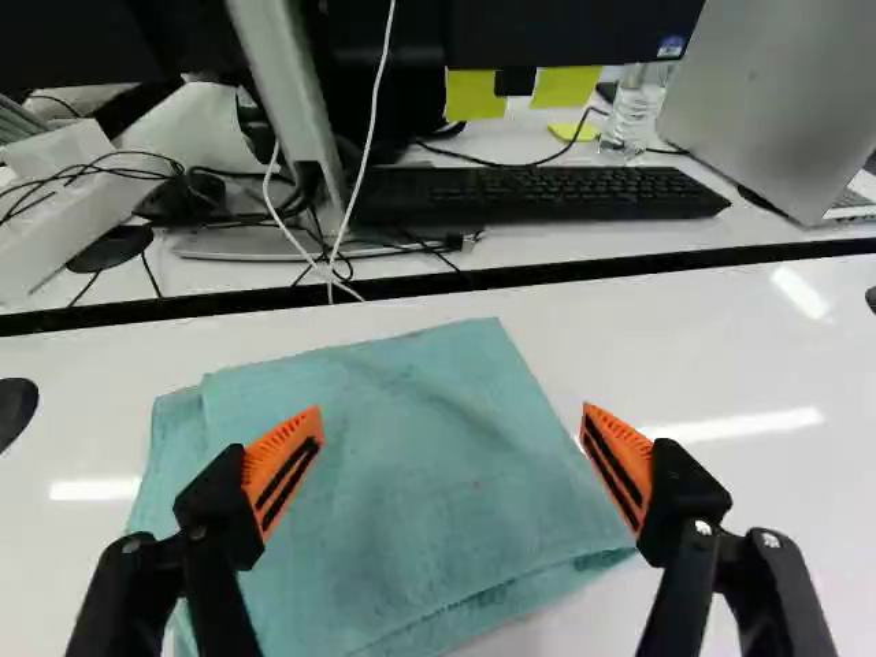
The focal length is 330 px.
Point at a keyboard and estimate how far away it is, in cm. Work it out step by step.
Pixel: (534, 195)
Opposite edges: (358, 200), (704, 185)
Span in the image = √((704 - 358)² + (200 - 185)²) = 346 px
Actual span ≈ 42.3 cm
Depth = focal length · actual span / span in the image = 330 · 42.3 / 346 = 40.3 cm
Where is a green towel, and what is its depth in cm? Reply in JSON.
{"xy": [409, 398], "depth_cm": 22.2}
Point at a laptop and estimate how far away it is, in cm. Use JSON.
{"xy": [780, 108], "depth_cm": 37.0}
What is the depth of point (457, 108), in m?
0.387
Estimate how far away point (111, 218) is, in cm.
37.1
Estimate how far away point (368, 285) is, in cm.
33.0
